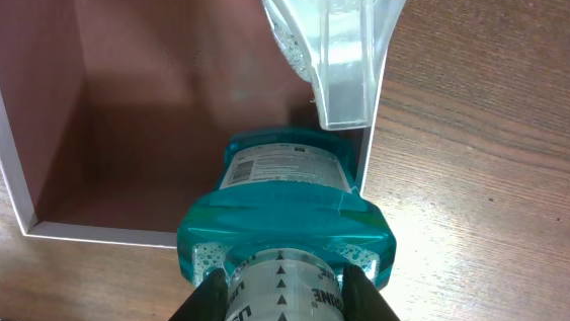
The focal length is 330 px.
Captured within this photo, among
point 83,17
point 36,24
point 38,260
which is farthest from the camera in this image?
point 38,260

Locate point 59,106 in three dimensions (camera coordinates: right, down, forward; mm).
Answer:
(-162, -38, 228)

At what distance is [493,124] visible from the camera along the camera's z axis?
0.26 meters

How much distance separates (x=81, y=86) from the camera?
0.795ft

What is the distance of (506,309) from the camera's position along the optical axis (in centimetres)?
32.8

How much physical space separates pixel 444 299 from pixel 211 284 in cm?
31.8

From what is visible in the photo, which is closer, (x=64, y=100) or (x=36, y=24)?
(x=36, y=24)

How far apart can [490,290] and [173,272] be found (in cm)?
30.6

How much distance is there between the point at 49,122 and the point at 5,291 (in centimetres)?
23.1

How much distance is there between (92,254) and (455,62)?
1.156ft

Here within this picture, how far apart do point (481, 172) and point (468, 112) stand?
54mm

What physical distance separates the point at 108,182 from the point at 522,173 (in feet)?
1.12

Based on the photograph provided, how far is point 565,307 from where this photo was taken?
0.33 meters

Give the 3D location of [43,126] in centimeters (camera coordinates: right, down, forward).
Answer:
(-16.5, -2.3, 21.5)

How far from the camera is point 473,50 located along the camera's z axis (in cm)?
23.6

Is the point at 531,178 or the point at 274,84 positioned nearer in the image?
the point at 274,84

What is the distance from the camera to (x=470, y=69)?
241 millimetres

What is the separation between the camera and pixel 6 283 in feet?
1.05

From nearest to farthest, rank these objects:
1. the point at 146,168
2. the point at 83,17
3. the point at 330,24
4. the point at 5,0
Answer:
the point at 330,24 < the point at 5,0 < the point at 83,17 < the point at 146,168

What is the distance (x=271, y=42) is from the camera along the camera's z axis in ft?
0.76

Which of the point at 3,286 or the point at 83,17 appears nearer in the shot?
the point at 83,17

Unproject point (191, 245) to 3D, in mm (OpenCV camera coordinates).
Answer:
(-33, 30, 114)

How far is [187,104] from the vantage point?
0.819ft
